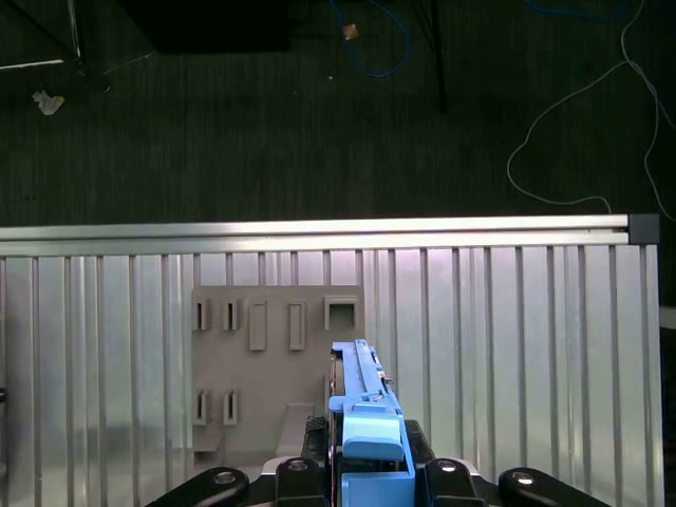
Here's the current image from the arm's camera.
how far is the grey fixture plate at pixel (275, 371) from the surface at (308, 237) in real life
(Unit: centimeters) No need to be exact. Leave out the unit. Answer: 17
Which is at a greater distance from the camera, the surface at (405, 414) or the surface at (368, 76)? Answer: surface at (368, 76)
Out of the surface at (533, 126) and the grey fixture plate at pixel (275, 371), which is closer in? Answer: grey fixture plate at pixel (275, 371)
Is the surface at (79, 172) nearer to the point the photo was taken from than the surface at (383, 335)? Reply YES or NO. Answer: NO.
